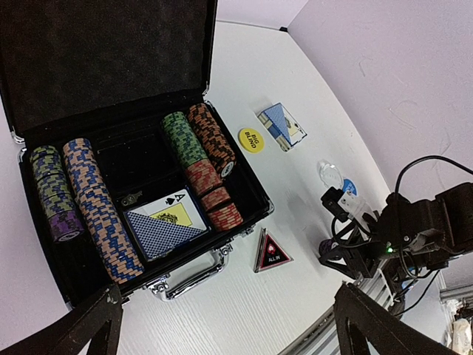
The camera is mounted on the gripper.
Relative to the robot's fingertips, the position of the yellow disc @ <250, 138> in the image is higher.
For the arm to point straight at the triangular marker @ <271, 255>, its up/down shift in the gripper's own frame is 177 mm down.
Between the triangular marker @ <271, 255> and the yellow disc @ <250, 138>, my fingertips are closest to the triangular marker.
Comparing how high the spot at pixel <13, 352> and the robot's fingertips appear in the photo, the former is lower.
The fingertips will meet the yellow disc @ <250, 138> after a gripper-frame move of 36 mm right, 46 mm down and 367 mm forward.
